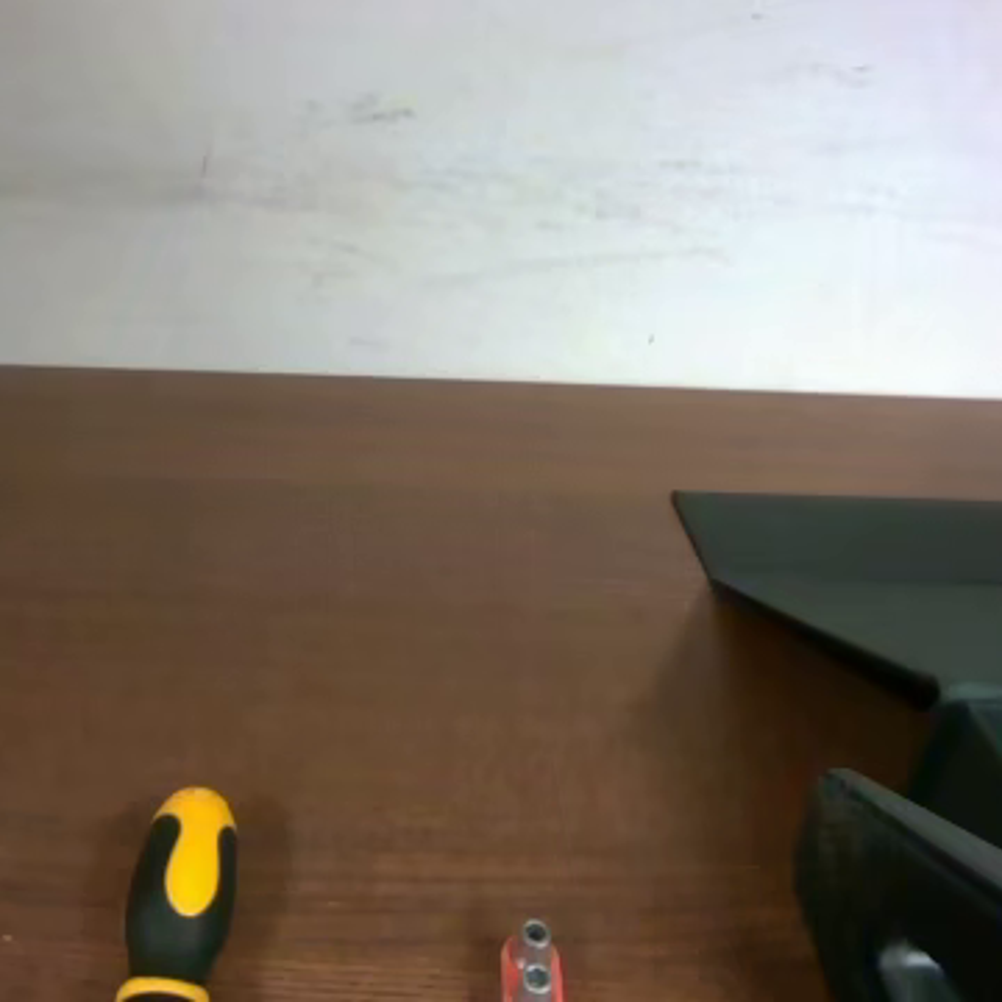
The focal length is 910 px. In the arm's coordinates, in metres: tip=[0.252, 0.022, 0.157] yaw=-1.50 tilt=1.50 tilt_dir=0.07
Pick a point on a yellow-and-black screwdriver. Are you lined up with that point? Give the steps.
Yellow-and-black screwdriver: at (185, 878)
Where the gripper would land if it went straight down: below the picture
Error right in the picture: about -0.050 m
Error up in the picture: about 0.096 m
Picture right, in the arm's axes = (cos(yaw), sin(yaw)) = (cos(-1.50), sin(-1.50)) = (0.071, -0.997)
Picture up, in the arm's axes = (-sin(yaw), cos(yaw)) = (0.997, 0.071)
Move = error right * picture right + error up * picture up = -0.050 * (0.071, -0.997) + 0.096 * (0.997, 0.071) = (0.092, 0.057) m
Goal = tip + move = (0.252, 0.022) + (0.092, 0.057) = (0.344, 0.079) m
Length of the move = sqrt(0.092^2 + 0.057^2) = 0.108 m
Lined up (within 0.02 m)? 0.108 >= 0.02, so no
